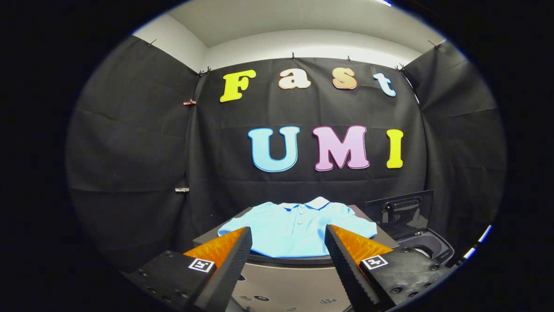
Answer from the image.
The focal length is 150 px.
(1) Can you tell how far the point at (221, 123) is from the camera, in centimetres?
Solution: Looks like 103.3cm.
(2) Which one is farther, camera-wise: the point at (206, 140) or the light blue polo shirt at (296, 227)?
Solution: The point at (206, 140).
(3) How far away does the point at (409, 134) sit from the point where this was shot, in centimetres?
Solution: I'd say 81.2cm.
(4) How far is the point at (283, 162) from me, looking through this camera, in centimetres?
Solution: The depth is 94.4cm.
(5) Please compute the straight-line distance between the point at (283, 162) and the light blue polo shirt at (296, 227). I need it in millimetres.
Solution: It's about 669mm.
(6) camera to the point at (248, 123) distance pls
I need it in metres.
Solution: It's 1.001m away.
